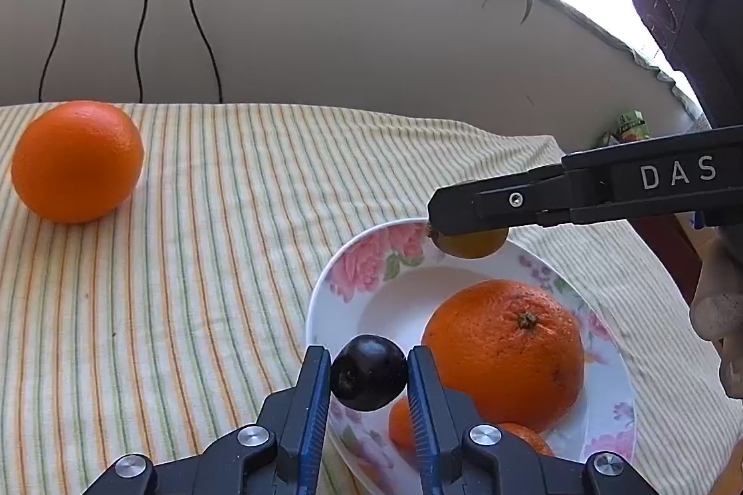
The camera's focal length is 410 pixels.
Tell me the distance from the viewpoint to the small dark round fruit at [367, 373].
10.4 cm
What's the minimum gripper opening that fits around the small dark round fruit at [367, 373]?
2.0 cm
